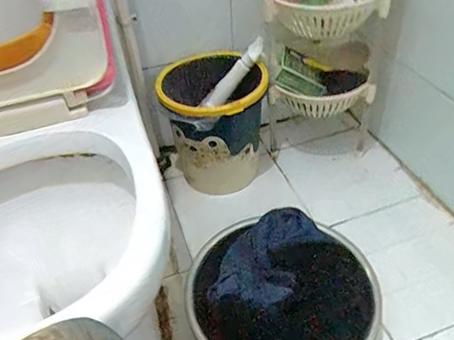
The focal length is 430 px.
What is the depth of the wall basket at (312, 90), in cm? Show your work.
Edges: (271, 78), (375, 92)
True size: about 25.5 cm
Size in pixels = sqrt((375 - 271)^2 + (92 - 78)^2) = 105 px
Depth = focal length * true size / size in pixels = 430 * 25.5 / 105 = 104.4 cm
